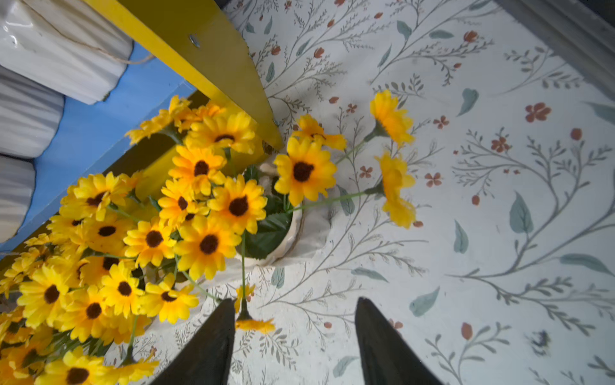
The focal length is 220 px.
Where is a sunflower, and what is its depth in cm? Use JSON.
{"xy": [306, 169], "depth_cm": 12.2}
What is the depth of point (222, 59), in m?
0.222
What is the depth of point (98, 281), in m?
0.167
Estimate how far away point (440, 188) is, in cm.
20.3
